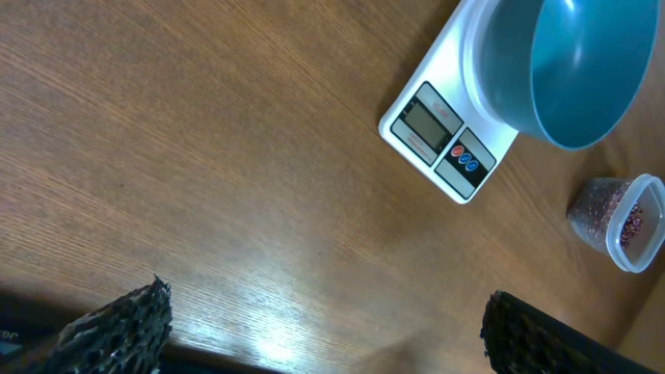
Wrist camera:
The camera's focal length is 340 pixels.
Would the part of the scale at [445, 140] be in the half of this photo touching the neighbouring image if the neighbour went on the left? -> no
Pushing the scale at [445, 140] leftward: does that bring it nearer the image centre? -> yes
